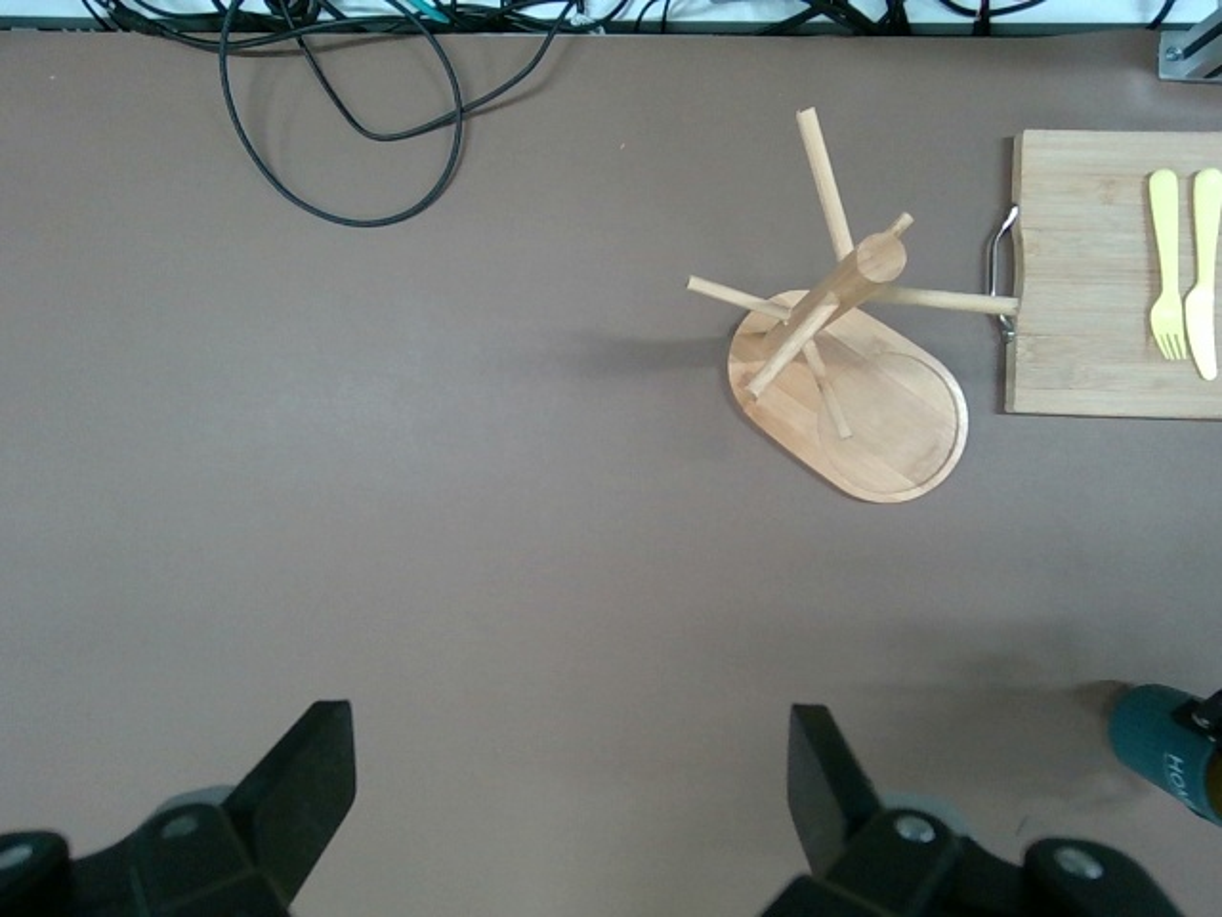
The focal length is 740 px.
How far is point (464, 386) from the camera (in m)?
0.653
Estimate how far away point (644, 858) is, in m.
0.650
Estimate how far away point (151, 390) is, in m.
0.661
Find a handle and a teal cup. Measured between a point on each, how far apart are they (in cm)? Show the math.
Handle: pixel (1165, 186), depth ≈ 61.1 cm
Teal cup: pixel (1159, 744), depth ≈ 55.4 cm
Offset in the image plane ≈ 44.5 cm
Depth offset = 61.1 - 55.4 = 5.7 cm
Total distance = √(offset in the image plane² + depth offset²) = √(44.5² + 5.7²) = 44.9 cm
